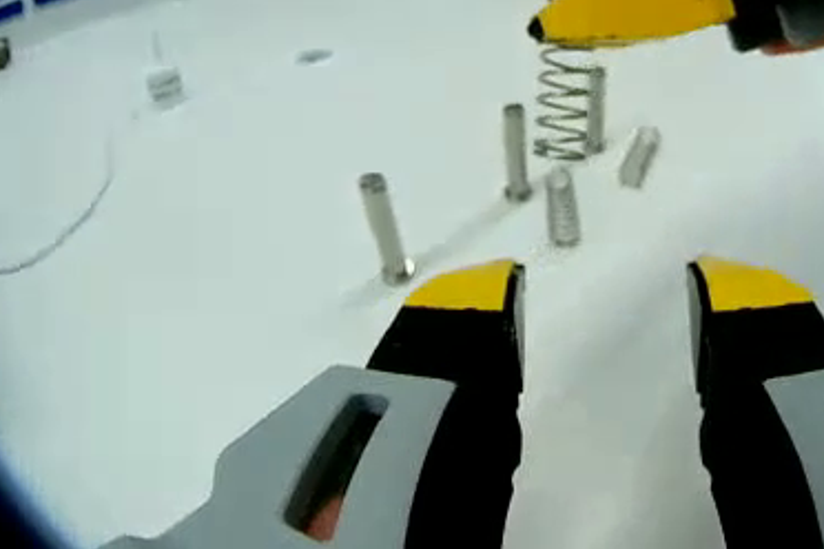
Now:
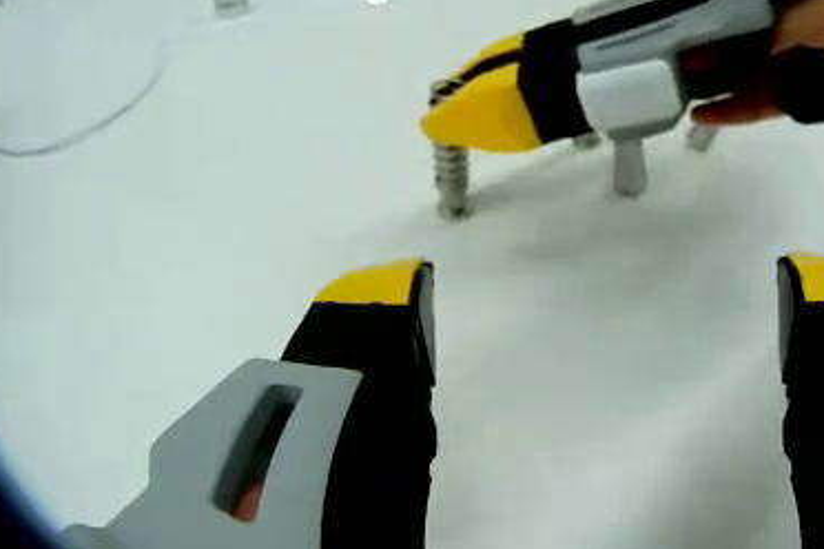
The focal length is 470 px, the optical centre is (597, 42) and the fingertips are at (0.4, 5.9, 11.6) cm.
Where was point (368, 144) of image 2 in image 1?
[316, 219]
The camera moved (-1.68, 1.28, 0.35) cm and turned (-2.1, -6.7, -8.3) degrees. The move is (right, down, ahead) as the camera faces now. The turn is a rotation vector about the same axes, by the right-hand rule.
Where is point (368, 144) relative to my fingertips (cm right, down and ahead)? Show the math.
Match in image 1: (316, 219)
Lens distortion: too large to triangulate
Depth ≈ 23.2 cm
Right of the camera ≈ -12.5 cm
Down from the camera ≈ 5.6 cm
Offset = (right, down, depth) - fingertips = (-12.5, 5.6, 23.2) - (0.4, 5.9, 11.6) = (-12.9, -0.3, 11.6) cm
Would the fingertips close on that exact spot? no
